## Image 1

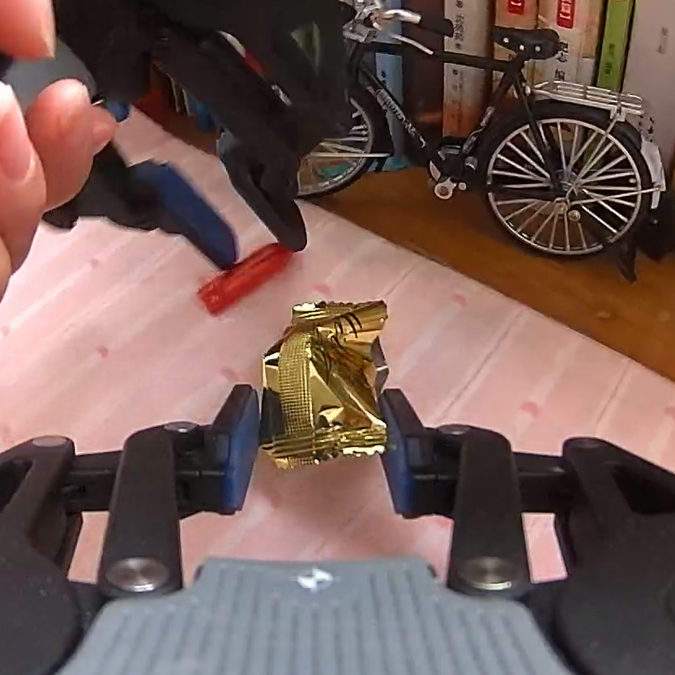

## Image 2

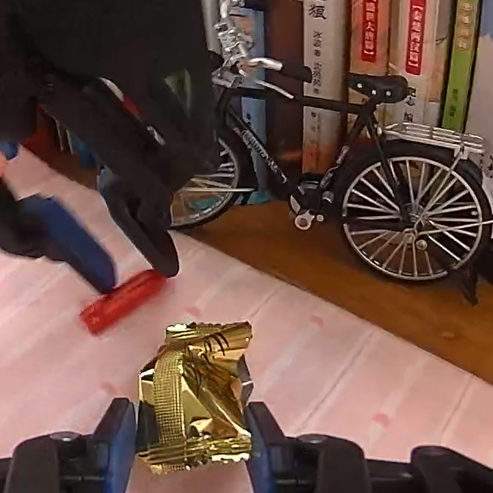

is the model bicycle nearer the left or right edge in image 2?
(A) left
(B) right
B
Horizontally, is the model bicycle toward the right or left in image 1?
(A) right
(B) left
A
